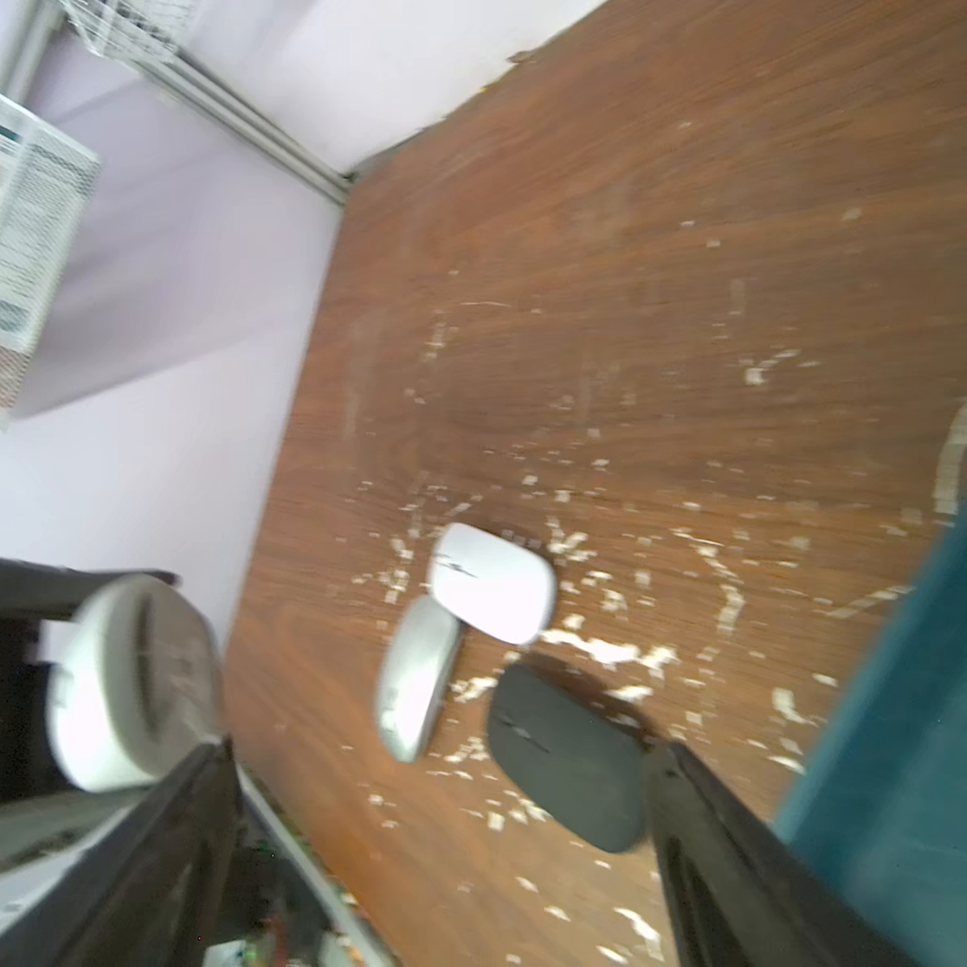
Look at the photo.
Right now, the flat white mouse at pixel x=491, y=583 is 25.7 cm from the gripper tips.
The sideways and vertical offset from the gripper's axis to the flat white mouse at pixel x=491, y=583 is 3.7 cm right and 12.8 cm down.
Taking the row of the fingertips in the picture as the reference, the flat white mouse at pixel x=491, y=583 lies above it.
